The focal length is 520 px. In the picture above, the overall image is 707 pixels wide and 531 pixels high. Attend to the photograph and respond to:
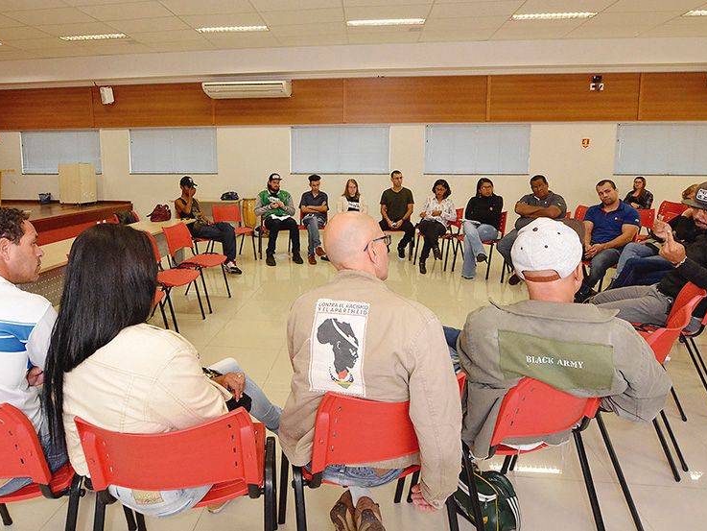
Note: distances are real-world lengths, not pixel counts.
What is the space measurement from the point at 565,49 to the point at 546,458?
768 cm

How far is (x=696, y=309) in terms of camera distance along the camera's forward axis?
2938 mm

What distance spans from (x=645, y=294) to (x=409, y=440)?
2369mm

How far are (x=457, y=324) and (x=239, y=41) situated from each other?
6140 mm

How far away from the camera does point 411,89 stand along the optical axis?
8952mm

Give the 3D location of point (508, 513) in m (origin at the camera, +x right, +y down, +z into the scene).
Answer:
(0.57, 0.90, 1.92)

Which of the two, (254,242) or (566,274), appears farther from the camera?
(254,242)

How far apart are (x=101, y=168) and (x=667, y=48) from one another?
9965mm

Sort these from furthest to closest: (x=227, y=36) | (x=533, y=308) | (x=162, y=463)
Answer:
1. (x=227, y=36)
2. (x=533, y=308)
3. (x=162, y=463)

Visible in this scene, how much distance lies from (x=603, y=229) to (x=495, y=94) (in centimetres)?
425

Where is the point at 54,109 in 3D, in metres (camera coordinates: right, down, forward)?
(-5.73, -2.97, 9.67)

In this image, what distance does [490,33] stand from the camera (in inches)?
307

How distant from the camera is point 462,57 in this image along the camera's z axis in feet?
27.6

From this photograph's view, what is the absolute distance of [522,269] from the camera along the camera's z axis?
174cm

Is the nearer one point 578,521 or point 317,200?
point 578,521

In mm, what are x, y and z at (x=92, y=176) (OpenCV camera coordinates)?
(-4891, -1672, 9500)

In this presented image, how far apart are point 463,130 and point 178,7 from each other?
197 inches

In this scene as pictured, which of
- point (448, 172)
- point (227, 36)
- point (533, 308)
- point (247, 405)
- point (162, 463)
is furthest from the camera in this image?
point (448, 172)

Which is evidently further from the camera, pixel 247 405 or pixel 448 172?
pixel 448 172

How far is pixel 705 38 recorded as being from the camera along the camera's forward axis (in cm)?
820

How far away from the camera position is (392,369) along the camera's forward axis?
1.45 m

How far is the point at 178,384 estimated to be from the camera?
52.2 inches

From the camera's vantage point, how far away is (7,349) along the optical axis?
1.43 m
